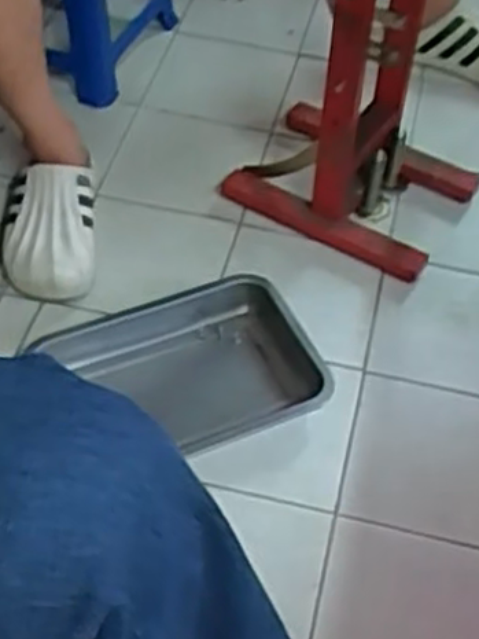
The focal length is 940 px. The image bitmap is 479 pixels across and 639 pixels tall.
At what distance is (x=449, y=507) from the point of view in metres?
0.974

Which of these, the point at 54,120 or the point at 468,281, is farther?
the point at 468,281

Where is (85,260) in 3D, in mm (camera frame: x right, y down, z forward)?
(-176, -67, 1089)

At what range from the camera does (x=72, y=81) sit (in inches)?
52.02

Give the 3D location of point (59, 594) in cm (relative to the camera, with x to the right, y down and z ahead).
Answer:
(-6.9, 10.5, 35.5)

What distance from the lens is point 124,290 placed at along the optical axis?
116.0 centimetres

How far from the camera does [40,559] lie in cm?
34.9

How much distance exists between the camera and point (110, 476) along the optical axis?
37.7cm

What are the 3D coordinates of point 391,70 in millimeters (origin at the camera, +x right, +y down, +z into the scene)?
(185, -301, 1159)

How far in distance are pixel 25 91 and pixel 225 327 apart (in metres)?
0.334

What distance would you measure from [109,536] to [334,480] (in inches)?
25.19

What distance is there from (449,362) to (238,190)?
1.163 ft

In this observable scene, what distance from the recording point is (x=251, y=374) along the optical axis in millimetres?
1075

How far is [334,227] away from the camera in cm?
119.3

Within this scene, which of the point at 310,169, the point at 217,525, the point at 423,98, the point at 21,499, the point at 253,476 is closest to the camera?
the point at 21,499

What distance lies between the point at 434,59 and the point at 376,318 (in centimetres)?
47.7

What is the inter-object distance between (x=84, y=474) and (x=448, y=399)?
0.754 meters

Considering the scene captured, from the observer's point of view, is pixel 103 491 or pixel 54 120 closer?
pixel 103 491

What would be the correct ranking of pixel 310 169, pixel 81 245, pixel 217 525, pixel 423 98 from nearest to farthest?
pixel 217 525
pixel 81 245
pixel 310 169
pixel 423 98

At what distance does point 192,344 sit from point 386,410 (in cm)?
23.5

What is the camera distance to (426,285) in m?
1.153

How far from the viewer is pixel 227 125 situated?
131.5cm

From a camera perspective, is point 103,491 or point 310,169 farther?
point 310,169
